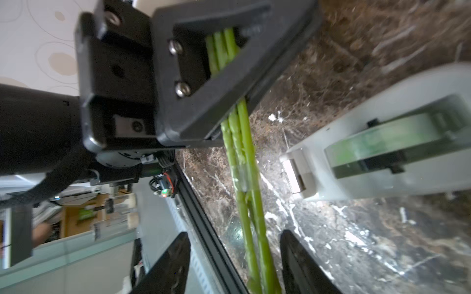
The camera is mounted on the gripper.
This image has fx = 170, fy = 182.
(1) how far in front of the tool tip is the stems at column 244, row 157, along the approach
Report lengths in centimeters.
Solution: roughly 0.9 centimeters
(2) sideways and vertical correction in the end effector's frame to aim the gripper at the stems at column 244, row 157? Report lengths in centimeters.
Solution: right 0.4 centimeters, up 4.6 centimeters
